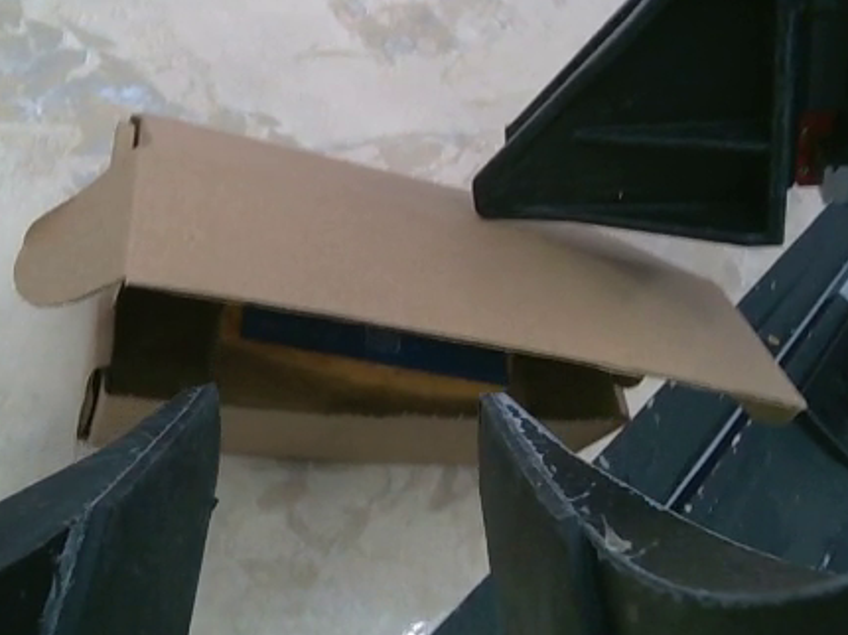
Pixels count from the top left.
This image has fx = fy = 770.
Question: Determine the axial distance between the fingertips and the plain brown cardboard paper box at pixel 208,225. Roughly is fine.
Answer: 3 centimeters

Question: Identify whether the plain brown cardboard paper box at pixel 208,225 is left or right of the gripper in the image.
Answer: Left

